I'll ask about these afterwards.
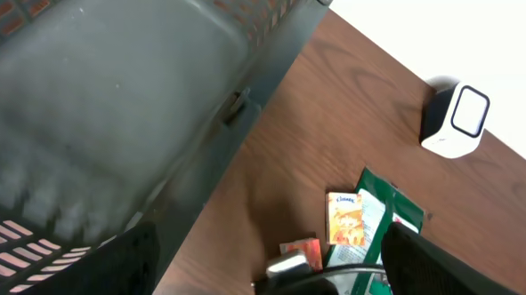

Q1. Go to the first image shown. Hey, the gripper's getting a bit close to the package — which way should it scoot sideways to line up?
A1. right

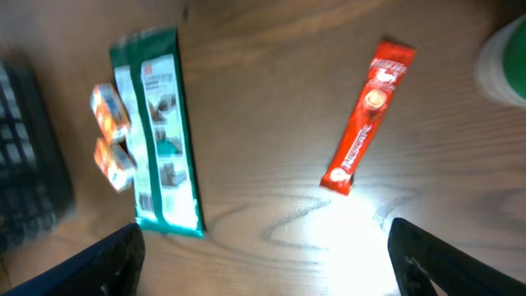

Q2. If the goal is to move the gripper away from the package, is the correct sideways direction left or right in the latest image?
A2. right

